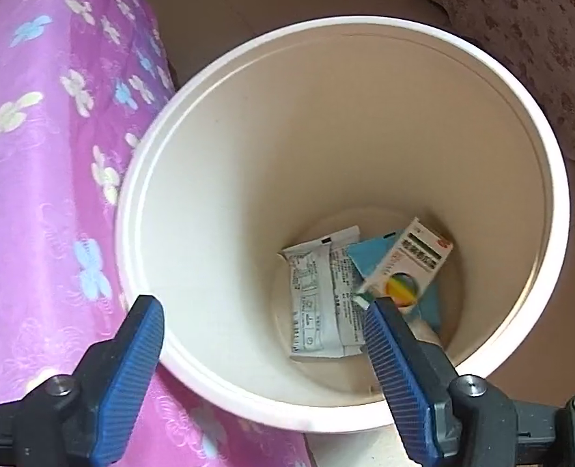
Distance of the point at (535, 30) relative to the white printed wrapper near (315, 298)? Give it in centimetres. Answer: roughly 44.4 cm
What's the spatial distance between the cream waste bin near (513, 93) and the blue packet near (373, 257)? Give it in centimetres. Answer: My estimate is 24.2 cm.
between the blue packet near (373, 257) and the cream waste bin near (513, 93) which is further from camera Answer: Farther: the blue packet
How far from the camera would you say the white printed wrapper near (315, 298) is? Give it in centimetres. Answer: It's 43.6 cm away.
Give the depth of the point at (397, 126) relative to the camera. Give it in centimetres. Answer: Close to 33.4 cm.
